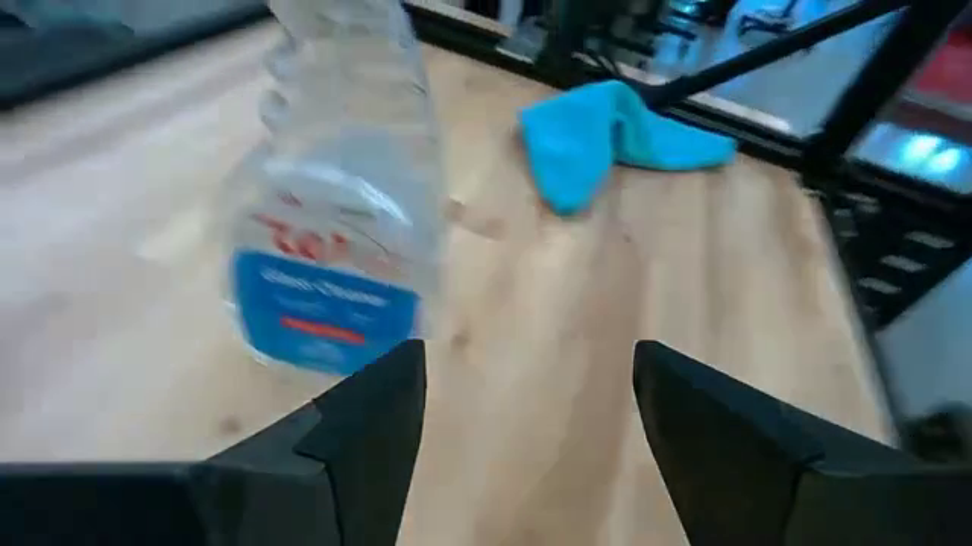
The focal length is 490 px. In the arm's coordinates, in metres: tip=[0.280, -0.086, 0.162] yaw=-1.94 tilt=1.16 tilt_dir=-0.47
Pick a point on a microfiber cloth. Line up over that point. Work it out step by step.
Microfiber cloth: at (593, 128)
Where the gripper would land: below the image
Offset right in the image ≈ 0.124 m
Offset up in the image ≈ 0.397 m
Image right, in the arm's axes = (cos(yaw), sin(yaw)) = (cos(-1.94), sin(-1.94)) = (-0.361, -0.933)
Image up, in the arm's axes = (-sin(yaw), cos(yaw)) = (0.933, -0.361)
Move = offset right · image right + offset up · image up = 0.124 · (-0.361, -0.933) + 0.397 · (0.933, -0.361) = (0.326, -0.259) m
New position = tip + move = (0.280, -0.086) + (0.326, -0.259) = (0.606, -0.345) m
Length of the move = √(0.326² + (-0.259)²) = 0.416 m
Lined up before the move (within 0.02 m)? 0.416 ≥ 0.02, so no
